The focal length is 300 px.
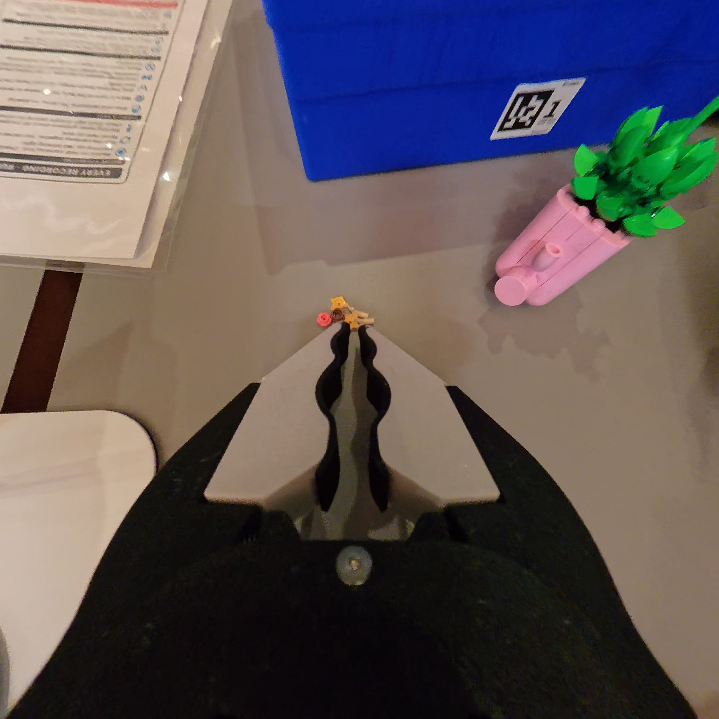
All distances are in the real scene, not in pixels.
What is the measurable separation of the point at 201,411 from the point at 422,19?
0.626 ft

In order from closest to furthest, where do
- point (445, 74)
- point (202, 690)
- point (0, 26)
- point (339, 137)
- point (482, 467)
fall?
point (202, 690)
point (482, 467)
point (445, 74)
point (339, 137)
point (0, 26)

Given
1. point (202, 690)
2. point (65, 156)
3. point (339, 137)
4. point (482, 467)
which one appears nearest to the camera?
point (202, 690)

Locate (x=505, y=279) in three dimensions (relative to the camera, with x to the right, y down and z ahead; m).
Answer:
(0.072, -0.039, 0.148)

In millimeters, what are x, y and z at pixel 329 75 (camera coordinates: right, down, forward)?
(-13, -124, 132)

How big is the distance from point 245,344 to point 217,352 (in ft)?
0.048

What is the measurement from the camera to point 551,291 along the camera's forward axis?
0.489ft

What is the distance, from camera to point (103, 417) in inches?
5.59

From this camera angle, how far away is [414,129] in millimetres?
167

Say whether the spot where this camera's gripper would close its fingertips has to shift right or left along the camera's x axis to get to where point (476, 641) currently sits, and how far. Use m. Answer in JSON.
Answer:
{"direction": "right", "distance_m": 0.016}

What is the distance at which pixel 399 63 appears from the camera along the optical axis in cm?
13.2

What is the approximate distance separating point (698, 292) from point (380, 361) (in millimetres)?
214

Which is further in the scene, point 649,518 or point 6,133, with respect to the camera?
point 6,133

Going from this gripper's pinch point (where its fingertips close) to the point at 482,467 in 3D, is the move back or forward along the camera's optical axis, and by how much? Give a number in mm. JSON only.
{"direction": "back", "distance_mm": 82}

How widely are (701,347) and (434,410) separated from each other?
0.193 metres

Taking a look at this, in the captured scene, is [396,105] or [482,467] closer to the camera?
[482,467]

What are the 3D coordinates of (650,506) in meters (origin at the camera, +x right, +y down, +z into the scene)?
(0.141, 0.071, 0.146)

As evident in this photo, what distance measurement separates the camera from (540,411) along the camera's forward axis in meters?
0.157

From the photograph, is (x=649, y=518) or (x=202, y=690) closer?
(x=202, y=690)

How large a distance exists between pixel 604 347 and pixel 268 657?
0.665 feet

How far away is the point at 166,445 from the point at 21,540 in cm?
6.3

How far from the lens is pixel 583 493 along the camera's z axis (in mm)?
146

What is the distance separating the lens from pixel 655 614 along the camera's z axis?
13.3 centimetres

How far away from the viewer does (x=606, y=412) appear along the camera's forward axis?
159 mm

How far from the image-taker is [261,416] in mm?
84

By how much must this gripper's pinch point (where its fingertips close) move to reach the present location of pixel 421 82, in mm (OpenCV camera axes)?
(29, -117, -9)

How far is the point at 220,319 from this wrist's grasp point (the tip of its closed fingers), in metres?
0.076
